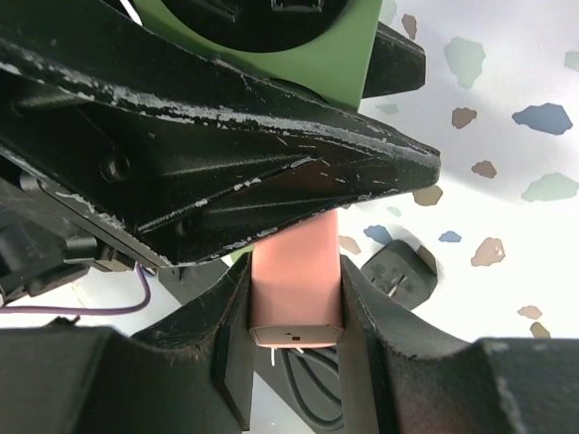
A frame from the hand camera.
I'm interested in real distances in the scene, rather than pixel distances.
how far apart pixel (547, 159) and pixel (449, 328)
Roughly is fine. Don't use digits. Four inches.
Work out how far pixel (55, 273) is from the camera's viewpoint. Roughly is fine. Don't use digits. Fourteen inches.
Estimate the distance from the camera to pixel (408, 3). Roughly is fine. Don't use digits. Six inches.
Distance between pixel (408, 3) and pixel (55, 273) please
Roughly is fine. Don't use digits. Fourteen inches.
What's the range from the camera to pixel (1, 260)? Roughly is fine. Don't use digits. Thirteen inches.
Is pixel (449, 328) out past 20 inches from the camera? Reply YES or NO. NO.
